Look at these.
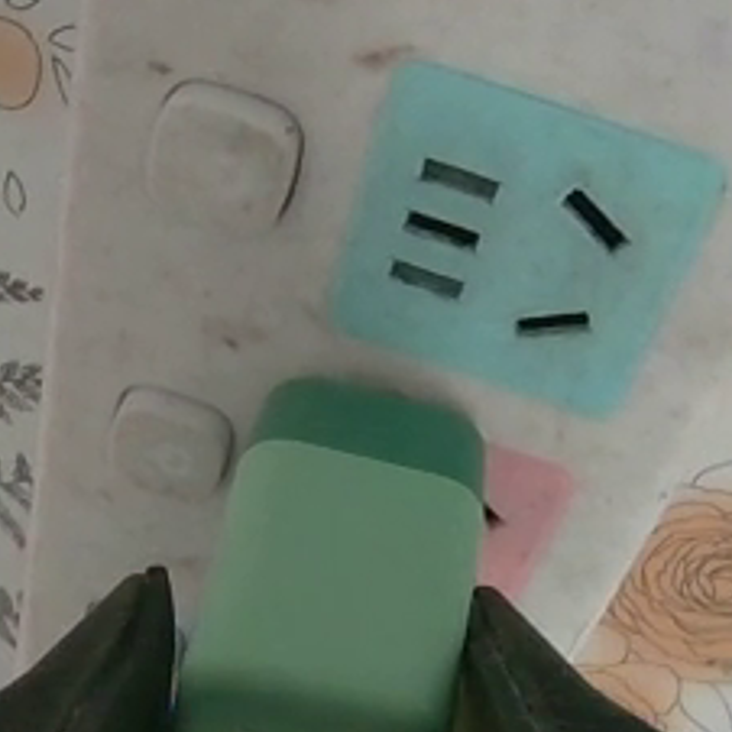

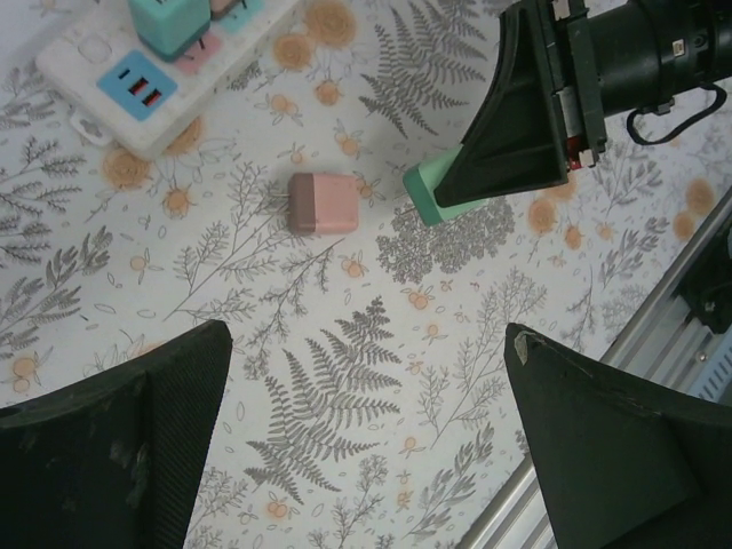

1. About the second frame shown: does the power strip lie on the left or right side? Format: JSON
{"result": "left"}
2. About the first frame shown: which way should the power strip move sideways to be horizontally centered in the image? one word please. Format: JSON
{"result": "left"}
